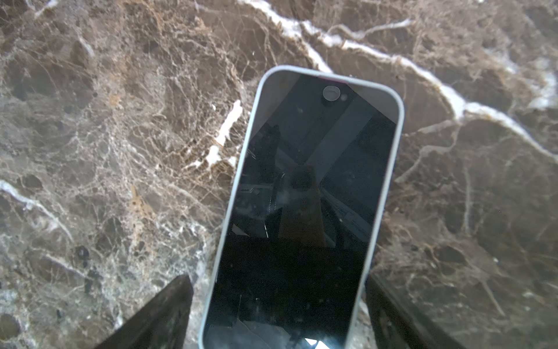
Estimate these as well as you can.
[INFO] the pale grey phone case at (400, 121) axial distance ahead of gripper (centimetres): 3
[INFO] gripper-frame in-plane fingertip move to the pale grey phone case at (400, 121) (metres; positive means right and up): (0.06, 0.07)
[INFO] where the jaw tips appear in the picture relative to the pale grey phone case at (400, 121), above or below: below
